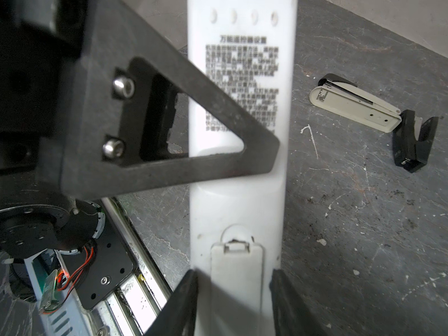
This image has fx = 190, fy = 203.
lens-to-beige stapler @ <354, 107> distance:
347 millimeters.
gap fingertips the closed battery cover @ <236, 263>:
16 millimeters.
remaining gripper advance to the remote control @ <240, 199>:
7 millimeters.
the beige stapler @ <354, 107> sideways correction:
224 millimeters right.
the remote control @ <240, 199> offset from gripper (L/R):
3 millimeters right.
